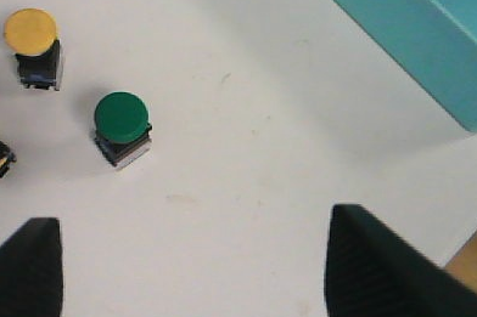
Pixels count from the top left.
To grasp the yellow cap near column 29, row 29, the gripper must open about 38 millimeters.
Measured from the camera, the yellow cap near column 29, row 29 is 447 millimeters away.
